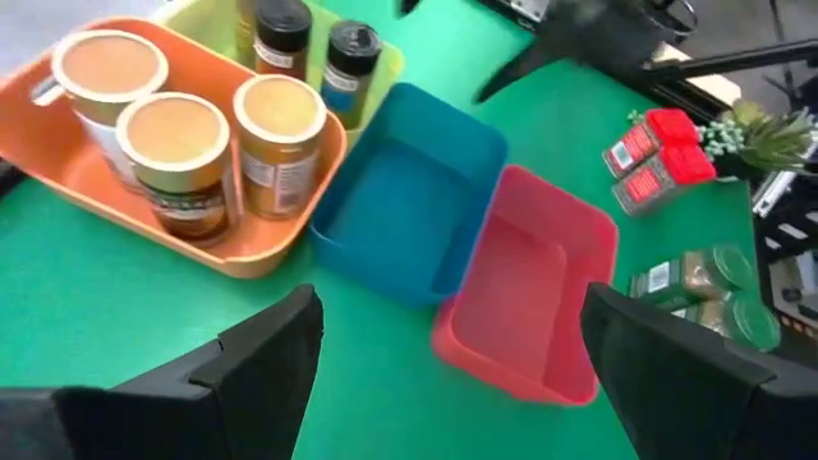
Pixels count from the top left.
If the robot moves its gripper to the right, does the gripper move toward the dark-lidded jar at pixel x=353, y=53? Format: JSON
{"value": false}

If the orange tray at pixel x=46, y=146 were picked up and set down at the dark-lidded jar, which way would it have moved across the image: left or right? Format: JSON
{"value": "right"}

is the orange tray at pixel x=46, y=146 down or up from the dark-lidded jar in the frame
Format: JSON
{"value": "down"}

